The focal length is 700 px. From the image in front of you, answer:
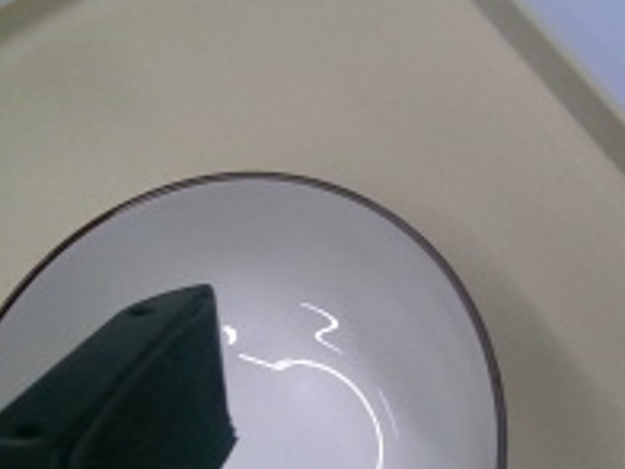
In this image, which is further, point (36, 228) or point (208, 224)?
point (36, 228)

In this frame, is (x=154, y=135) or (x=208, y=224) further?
(x=154, y=135)

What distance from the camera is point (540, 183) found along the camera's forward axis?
0.692 feet

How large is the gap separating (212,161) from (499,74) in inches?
3.97

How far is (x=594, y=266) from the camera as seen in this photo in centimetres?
19.7

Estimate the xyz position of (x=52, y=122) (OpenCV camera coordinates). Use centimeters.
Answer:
(-8.9, -3.9, 26.8)

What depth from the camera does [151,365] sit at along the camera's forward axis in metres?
0.08

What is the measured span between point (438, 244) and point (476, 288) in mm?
19

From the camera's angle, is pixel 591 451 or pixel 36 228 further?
pixel 36 228

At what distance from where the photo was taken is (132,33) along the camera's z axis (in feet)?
0.90

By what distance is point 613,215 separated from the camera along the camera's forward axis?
0.20 m

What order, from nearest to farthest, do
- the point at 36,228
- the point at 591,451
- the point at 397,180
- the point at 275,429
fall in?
the point at 591,451 → the point at 275,429 → the point at 397,180 → the point at 36,228

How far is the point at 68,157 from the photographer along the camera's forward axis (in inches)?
10.24

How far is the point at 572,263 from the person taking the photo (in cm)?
19.9

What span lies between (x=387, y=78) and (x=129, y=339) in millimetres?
177

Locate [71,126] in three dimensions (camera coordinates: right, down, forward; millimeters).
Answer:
(-82, -37, 265)

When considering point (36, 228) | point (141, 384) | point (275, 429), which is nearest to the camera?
point (141, 384)

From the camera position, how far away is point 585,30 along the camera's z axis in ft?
0.76

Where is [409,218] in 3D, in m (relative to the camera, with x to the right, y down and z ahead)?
(0.031, -0.005, 0.218)

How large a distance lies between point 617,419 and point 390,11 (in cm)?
15.9

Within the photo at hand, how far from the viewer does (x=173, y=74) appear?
26.3 centimetres

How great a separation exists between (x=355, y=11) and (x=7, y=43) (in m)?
0.13
